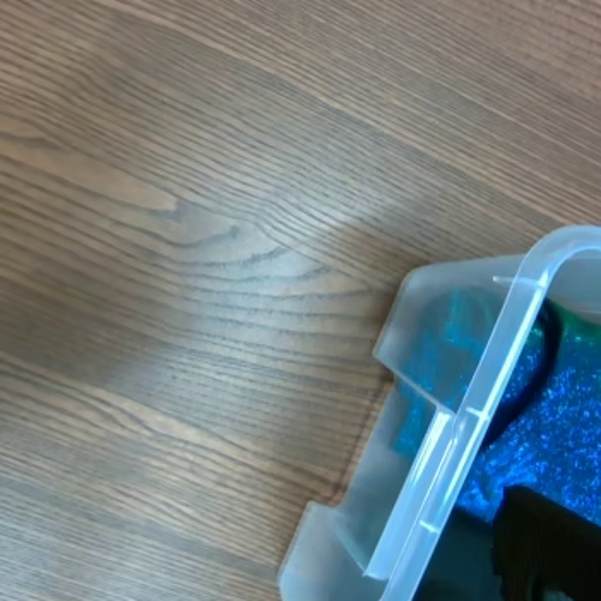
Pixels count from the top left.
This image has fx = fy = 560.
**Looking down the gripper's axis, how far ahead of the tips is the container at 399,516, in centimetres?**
I'd say 10.3 centimetres.

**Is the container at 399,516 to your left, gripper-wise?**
no

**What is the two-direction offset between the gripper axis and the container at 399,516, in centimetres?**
It's 7.6 centimetres to the right and 11.1 centimetres down.

